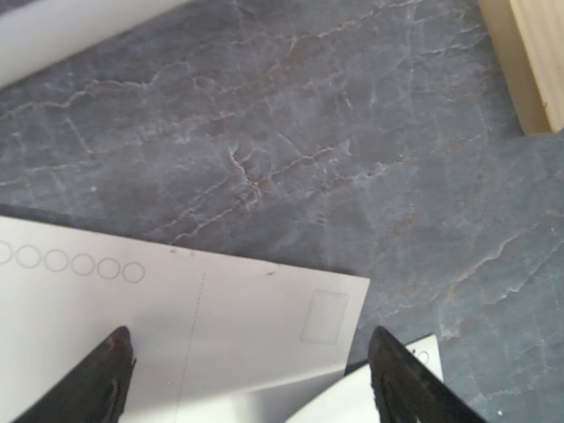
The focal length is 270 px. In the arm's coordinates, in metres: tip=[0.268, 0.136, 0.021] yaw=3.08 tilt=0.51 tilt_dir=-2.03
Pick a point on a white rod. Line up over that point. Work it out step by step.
White rod: pixel (38, 37)
Where the gripper would land: (243, 328)
Error right in the image ≈ -0.059 m
Error up in the image ≈ 0.088 m
Image right, in the arm's axes = (cos(yaw), sin(yaw)) = (cos(3.08), sin(3.08)) = (-0.998, 0.062)
Image up, in the arm's axes = (-sin(yaw), cos(yaw)) = (-0.062, -0.998)
Move = error right × image right + error up × image up = -0.059 × (-0.998, 0.062) + 0.088 × (-0.062, -0.998) = (0.053, -0.091) m
Goal = tip + move = (0.268, 0.136) + (0.053, -0.091) = (0.321, 0.045) m
Length of the move = √(0.053² + (-0.091)²) = 0.105 m
Already lined up (within 0.02 m)? 0.105 ≥ 0.02, so no
